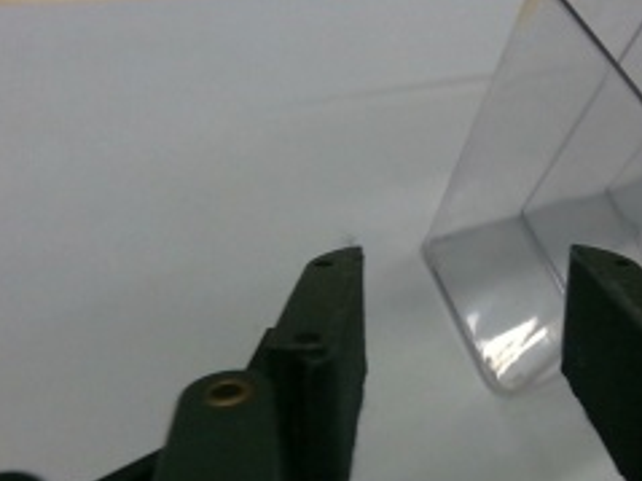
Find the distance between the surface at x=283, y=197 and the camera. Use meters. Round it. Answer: Approximately 0.20m
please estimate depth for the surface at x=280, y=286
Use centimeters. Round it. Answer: Approximately 18cm
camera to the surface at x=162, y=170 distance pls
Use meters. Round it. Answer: Approximately 0.20m
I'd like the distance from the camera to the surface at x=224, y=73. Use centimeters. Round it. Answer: Approximately 23cm
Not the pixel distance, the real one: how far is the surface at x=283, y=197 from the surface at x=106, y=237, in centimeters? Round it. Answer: Approximately 5cm
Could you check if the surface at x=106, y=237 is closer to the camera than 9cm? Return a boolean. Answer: False
